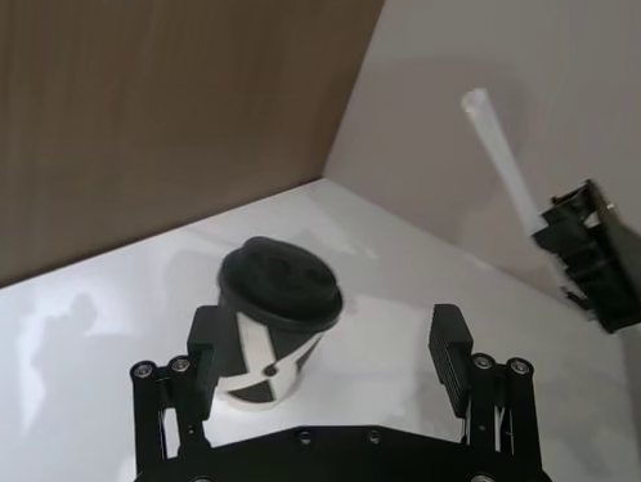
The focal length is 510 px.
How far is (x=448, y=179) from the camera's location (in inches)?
30.87

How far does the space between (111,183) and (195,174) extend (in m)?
0.12

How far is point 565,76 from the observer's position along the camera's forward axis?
2.181 feet

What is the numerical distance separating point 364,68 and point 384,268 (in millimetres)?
330

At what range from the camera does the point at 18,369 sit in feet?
1.10

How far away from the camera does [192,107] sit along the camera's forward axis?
480 millimetres

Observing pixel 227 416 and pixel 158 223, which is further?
pixel 158 223

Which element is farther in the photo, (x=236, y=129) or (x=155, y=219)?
(x=236, y=129)

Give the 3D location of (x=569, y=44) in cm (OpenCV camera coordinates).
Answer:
(32.4, -25.5, 65.0)

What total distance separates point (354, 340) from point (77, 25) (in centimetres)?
35.1

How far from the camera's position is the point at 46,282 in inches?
16.32

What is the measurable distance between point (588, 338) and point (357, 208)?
376 mm

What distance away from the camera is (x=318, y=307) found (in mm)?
336

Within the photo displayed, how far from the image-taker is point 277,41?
546 millimetres

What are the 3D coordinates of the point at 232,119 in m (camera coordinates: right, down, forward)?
(-0.097, -0.134, 0.550)

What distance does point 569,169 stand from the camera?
0.70 metres

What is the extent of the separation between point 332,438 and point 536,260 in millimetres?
722

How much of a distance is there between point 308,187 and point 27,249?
48.1 centimetres

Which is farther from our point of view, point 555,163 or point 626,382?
point 555,163

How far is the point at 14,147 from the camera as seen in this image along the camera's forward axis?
33.7 cm

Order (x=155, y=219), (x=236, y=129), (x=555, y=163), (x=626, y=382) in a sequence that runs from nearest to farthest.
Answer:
(x=155, y=219), (x=236, y=129), (x=626, y=382), (x=555, y=163)

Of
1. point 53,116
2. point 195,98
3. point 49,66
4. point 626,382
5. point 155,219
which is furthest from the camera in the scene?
point 626,382

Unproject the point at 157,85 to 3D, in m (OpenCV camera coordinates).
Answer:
(-0.140, -0.133, 0.425)
